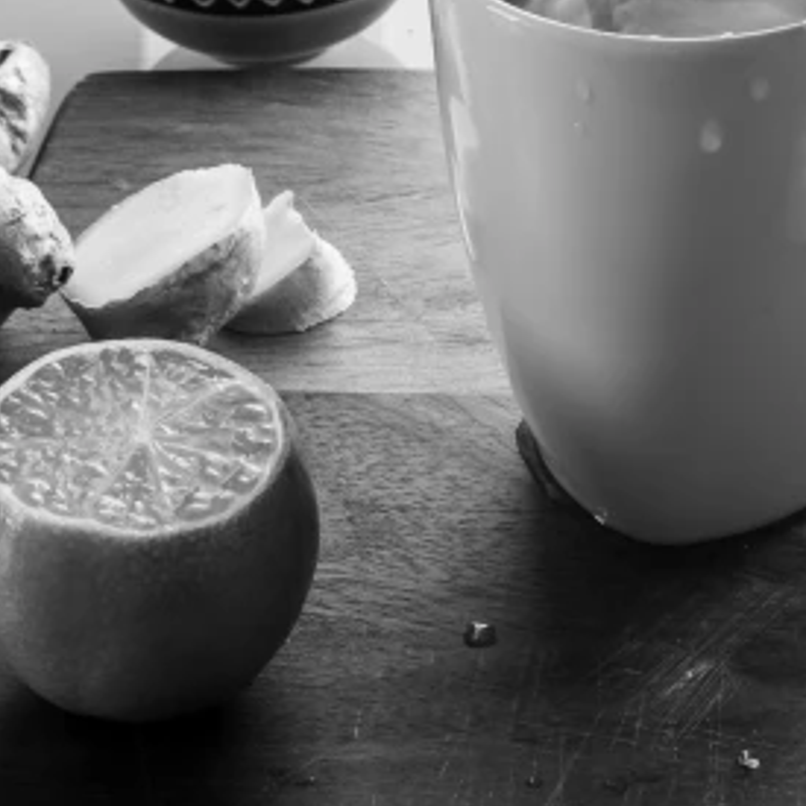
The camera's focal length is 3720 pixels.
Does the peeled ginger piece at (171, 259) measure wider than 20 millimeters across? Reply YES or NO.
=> YES
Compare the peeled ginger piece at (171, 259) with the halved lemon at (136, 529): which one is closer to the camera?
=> halved lemon
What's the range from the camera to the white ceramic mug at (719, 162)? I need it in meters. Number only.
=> 0.614
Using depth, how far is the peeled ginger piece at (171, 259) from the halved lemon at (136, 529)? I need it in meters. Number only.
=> 0.113
